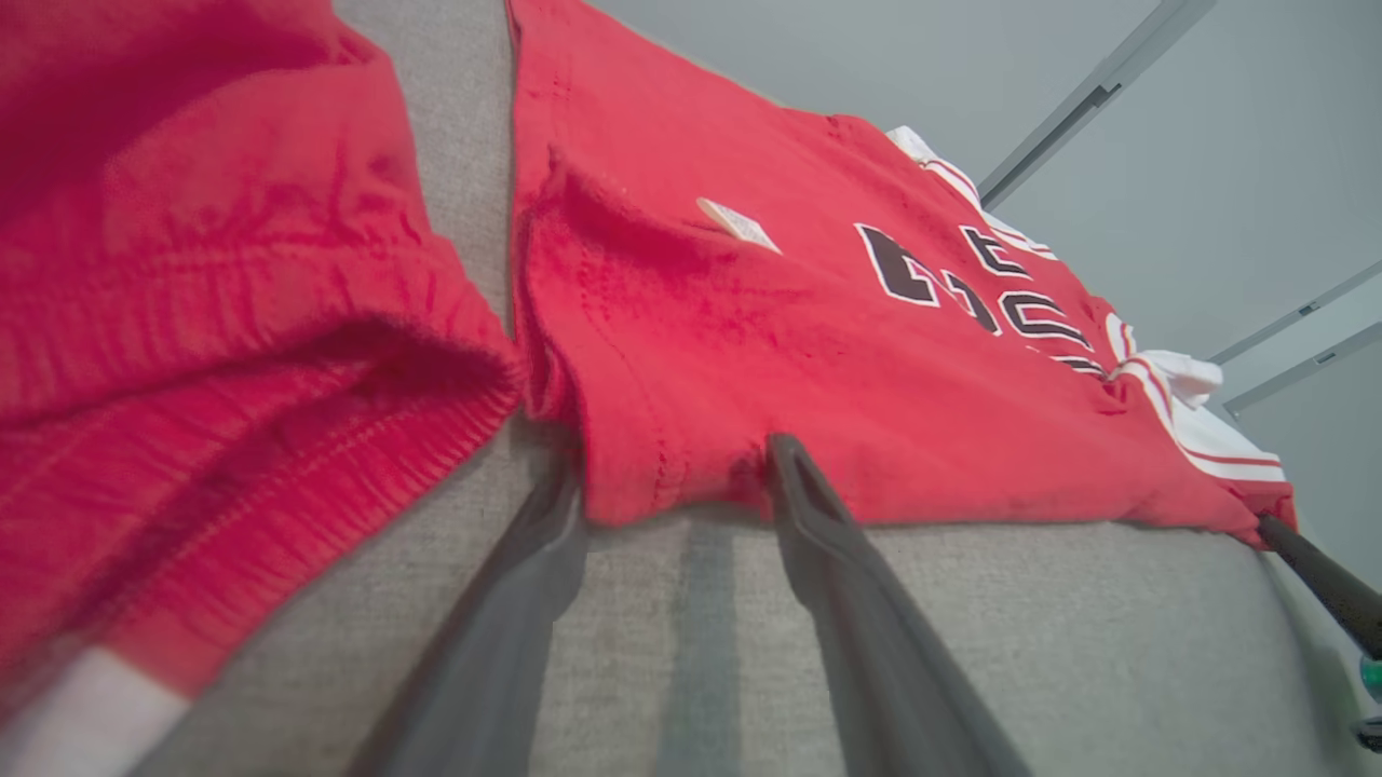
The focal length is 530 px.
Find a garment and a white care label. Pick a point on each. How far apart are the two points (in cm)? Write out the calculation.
Garment: at (774, 284), depth: about 15.3 cm
White care label: at (736, 219), depth: about 18.5 cm
Gap in the image plane: about 3.1 cm
Depth gap = 18.5 - 15.3 = 3.2 cm
Distance = sqrt(gap in the image plane^2 + depth gap^2) = sqrt(3.1^2 + 3.2^2) = 4.5 cm
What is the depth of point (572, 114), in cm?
16.9
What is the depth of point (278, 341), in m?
0.068
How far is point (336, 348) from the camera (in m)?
0.075
